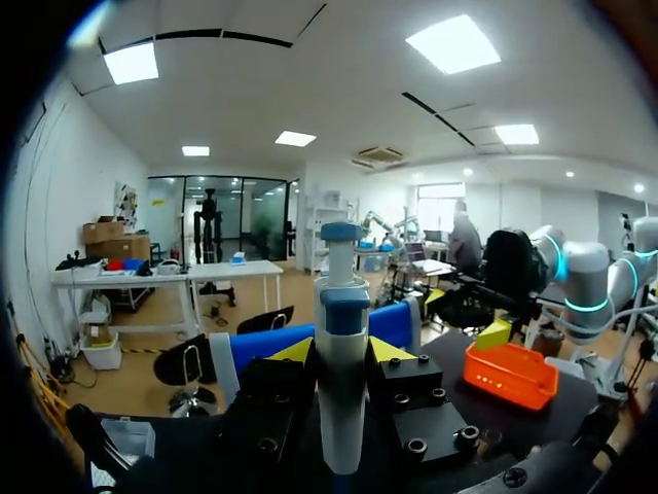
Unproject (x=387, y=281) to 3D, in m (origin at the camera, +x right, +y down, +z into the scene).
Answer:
(0.747, 0.373, 3.362)

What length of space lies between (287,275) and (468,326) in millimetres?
3681

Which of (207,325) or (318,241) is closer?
(207,325)

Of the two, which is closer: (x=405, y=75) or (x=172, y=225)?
(x=405, y=75)

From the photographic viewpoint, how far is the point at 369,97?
6.444 ft

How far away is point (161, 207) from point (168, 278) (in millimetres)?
4503

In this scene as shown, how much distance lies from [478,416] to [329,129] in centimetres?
355.2

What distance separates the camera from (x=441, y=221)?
216.66 inches

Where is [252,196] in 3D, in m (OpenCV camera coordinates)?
(-2.321, -1.645, 5.347)

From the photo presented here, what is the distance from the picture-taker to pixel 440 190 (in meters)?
5.443

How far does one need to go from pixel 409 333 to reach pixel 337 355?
0.266m

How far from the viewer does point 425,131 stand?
8.670ft

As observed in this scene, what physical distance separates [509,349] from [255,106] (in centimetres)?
317.3

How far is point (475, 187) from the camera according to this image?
449.8 centimetres

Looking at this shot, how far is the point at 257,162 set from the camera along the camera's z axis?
4.682 meters

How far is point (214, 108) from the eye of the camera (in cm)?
199.1

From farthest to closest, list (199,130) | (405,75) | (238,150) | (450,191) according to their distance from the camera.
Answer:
1. (450,191)
2. (238,150)
3. (199,130)
4. (405,75)

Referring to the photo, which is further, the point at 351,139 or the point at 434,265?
the point at 351,139

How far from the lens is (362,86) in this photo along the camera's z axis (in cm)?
175.8

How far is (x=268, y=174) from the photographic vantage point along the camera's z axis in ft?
17.823

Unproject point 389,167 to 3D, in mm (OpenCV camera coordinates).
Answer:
(1172, -2133, 4754)

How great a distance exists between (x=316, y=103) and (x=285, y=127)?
0.876 m

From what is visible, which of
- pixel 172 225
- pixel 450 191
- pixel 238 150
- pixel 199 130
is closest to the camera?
pixel 199 130
